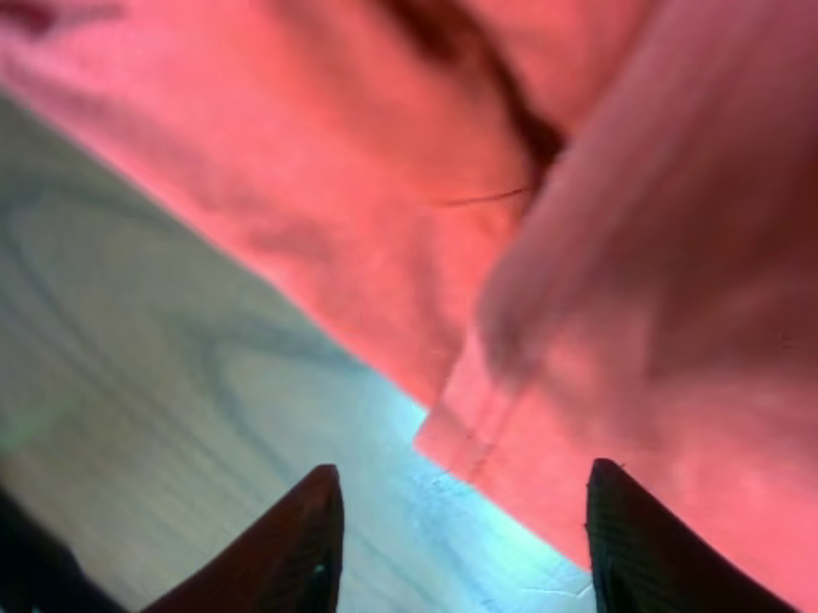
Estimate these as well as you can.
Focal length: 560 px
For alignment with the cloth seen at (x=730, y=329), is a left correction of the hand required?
no
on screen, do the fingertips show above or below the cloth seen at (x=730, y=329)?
below
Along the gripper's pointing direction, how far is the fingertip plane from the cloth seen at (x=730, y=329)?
4.0 centimeters
